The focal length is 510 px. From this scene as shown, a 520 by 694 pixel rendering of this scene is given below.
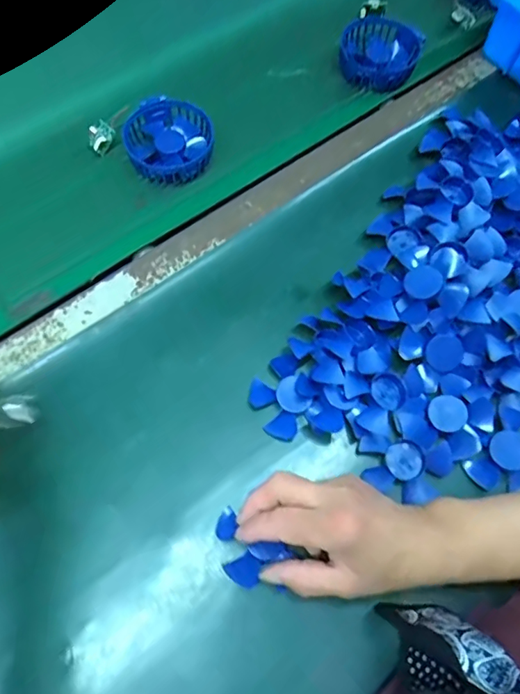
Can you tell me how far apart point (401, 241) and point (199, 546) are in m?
0.328

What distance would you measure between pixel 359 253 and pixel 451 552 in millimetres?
278

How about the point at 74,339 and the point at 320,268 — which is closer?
the point at 74,339

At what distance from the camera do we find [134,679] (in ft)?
1.145

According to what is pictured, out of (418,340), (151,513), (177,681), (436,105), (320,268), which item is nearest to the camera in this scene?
(177,681)

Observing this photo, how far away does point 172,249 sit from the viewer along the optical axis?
49.0cm

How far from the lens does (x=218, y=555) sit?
1.256 feet

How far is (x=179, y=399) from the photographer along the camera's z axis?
1.420ft

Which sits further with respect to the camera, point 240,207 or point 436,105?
point 436,105

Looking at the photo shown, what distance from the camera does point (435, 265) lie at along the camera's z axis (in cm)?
44.2

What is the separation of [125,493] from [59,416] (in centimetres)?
8.0

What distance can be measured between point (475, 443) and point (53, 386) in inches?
13.58

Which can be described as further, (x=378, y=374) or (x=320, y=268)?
(x=320, y=268)

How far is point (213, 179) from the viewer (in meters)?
0.537

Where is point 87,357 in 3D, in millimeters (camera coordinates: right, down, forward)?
(-145, 9, 432)

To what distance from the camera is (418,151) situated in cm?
54.6

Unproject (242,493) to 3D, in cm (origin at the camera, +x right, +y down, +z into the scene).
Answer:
(-1.4, 11.6, 40.5)

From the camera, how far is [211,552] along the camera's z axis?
384mm

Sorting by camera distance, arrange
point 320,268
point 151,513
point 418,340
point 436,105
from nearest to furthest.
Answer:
point 151,513, point 418,340, point 320,268, point 436,105

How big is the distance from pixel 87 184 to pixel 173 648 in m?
0.423

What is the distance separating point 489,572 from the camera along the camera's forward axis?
0.345 m

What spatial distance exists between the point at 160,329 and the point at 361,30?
1.453 ft

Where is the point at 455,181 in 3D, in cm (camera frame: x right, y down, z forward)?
(18.3, -15.5, 48.0)
